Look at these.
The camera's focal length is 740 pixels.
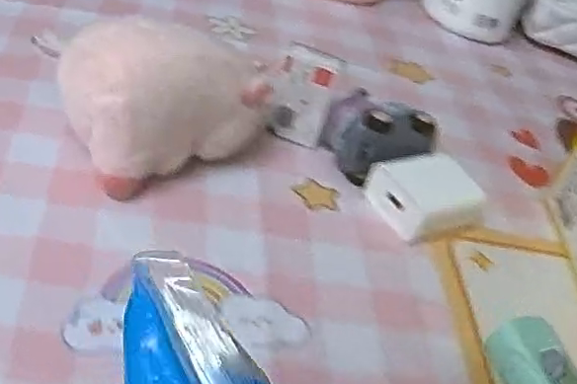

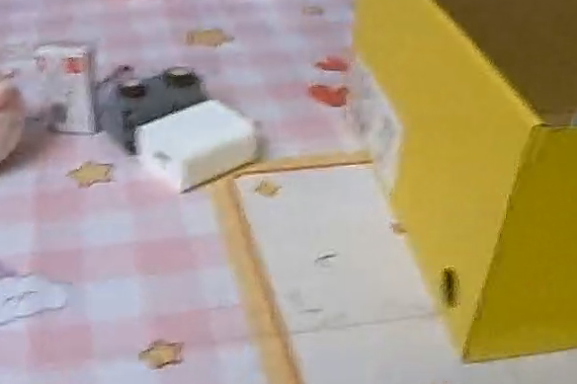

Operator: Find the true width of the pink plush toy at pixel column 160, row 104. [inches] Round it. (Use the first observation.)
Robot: 4 inches, roughly.
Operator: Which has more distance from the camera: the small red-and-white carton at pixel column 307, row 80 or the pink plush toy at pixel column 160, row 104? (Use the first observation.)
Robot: The small red-and-white carton is deeper.
